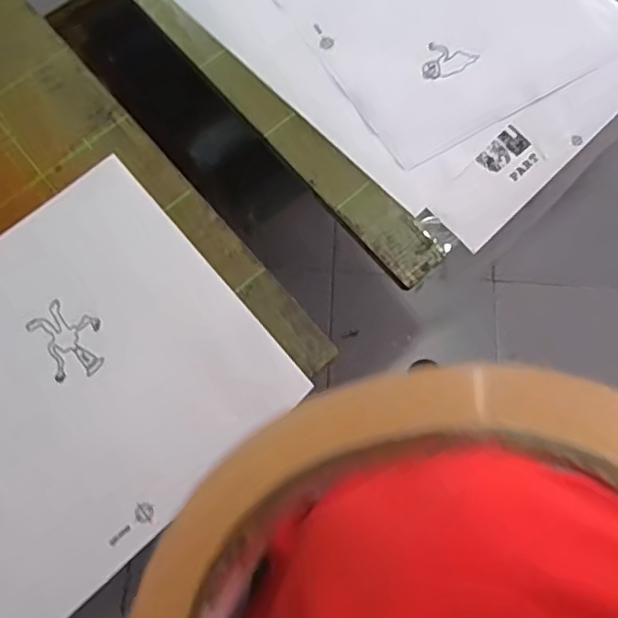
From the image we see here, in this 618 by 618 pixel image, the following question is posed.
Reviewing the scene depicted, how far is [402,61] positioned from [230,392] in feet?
1.191

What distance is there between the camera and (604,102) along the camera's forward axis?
57.8 centimetres

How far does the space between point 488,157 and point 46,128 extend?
0.424 meters

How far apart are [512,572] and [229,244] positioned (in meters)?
0.337

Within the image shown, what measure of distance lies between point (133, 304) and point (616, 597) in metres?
0.404

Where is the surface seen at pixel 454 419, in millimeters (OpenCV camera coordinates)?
(23, 17, 98)

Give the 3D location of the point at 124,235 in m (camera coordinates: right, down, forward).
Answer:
(-0.168, -0.069, 0.542)

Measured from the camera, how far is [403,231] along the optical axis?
1.777 ft

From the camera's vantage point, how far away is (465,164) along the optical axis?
0.561 meters

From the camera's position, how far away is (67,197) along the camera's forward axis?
54.4 cm

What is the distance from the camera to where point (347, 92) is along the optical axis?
1.876ft

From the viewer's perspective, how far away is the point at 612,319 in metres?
1.420

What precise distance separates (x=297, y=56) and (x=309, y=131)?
8.5cm

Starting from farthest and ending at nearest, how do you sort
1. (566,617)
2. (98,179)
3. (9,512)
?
(98,179) > (9,512) > (566,617)

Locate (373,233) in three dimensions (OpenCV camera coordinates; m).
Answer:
(0.059, -0.071, 0.542)

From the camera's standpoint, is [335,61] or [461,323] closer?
[335,61]

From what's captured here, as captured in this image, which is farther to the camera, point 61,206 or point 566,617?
point 61,206

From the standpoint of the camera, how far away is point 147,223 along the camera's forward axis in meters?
0.542

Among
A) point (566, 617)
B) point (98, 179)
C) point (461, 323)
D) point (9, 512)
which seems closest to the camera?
point (566, 617)

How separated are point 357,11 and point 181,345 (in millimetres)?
376

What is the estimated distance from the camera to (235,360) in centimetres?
52.7

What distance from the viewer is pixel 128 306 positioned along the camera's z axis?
20.88 inches

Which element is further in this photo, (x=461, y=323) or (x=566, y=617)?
(x=461, y=323)
